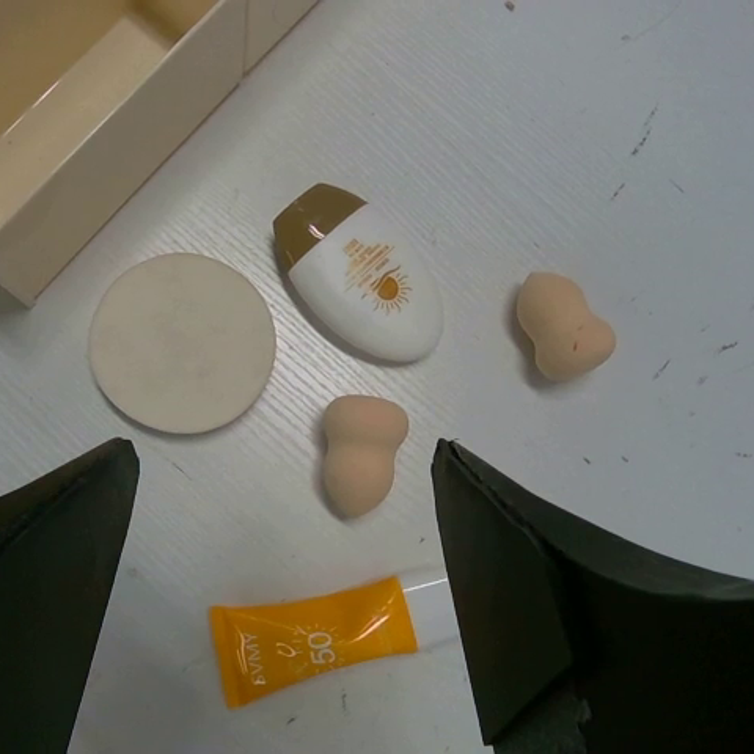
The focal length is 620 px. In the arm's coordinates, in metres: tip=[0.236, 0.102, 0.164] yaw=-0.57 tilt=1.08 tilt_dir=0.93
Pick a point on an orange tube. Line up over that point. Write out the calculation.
Orange tube: at (272, 647)
Going straight down, the gripper lands at: (256, 480)
Error right in the picture ≈ 0.007 m
Error up in the picture ≈ -0.073 m
Picture right, in the arm's axes = (cos(yaw), sin(yaw)) = (cos(-0.57), sin(-0.57)) = (0.842, -0.540)
Picture up, in the arm's axes = (-sin(yaw), cos(yaw)) = (0.540, 0.842)
Move = error right * picture right + error up * picture up = 0.007 * (0.842, -0.540) + (-0.073) * (0.540, 0.842) = (-0.034, -0.065) m
Goal = tip + move = (0.236, 0.102) + (-0.034, -0.065) = (0.202, 0.037) m
Length of the move = sqrt((-0.034)^2 + (-0.065)^2) = 0.073 m
Already lined up (within 0.02 m)? 0.073 >= 0.02, so no
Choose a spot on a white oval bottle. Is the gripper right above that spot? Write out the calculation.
White oval bottle: at (346, 258)
Going straight down, the gripper lands at: (256, 480)
Error right in the picture ≈ 0.038 m
Error up in the picture ≈ 0.105 m
Picture right, in the arm's axes = (cos(yaw), sin(yaw)) = (cos(-0.57), sin(-0.57)) = (0.842, -0.540)
Picture up, in the arm's axes = (-sin(yaw), cos(yaw)) = (0.540, 0.842)
Move = error right * picture right + error up * picture up = 0.038 * (0.842, -0.540) + 0.105 * (0.540, 0.842) = (0.089, 0.068) m
Goal = tip + move = (0.236, 0.102) + (0.089, 0.068) = (0.325, 0.170) m
Length of the move = sqrt(0.089^2 + 0.068^2) = 0.112 m
Lined up (within 0.02 m)? 0.112 >= 0.02, so no
